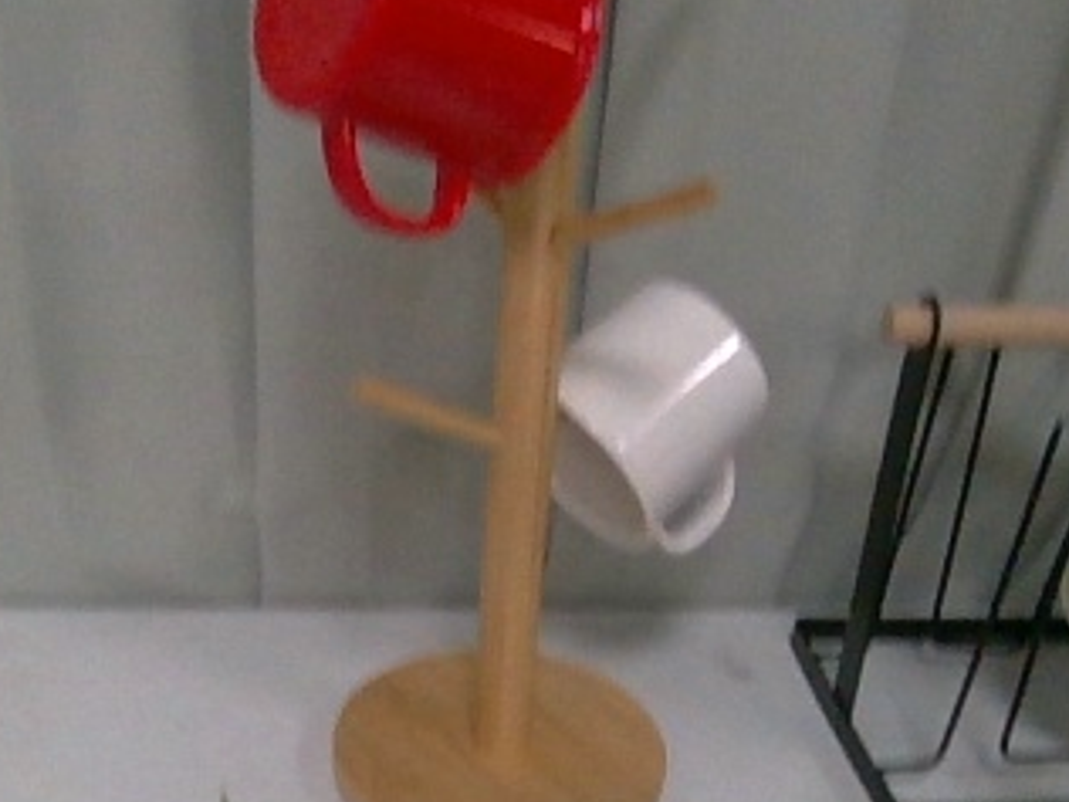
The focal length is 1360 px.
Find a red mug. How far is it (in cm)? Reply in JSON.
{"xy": [424, 11], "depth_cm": 33.2}
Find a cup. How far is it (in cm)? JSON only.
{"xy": [664, 384], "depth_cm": 44.9}
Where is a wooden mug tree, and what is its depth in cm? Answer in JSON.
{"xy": [498, 752], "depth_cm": 50.7}
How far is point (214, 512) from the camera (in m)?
0.579
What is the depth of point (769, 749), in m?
0.541
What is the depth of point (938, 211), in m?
0.514
